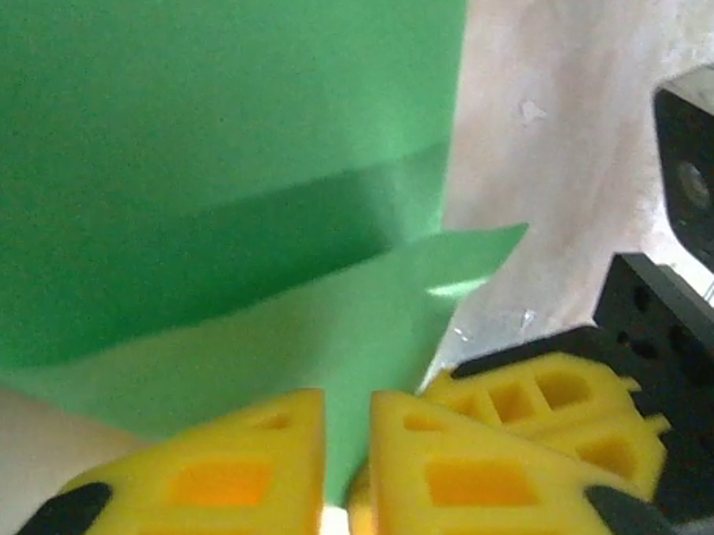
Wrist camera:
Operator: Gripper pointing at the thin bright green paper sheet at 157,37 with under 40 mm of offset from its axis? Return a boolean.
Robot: False
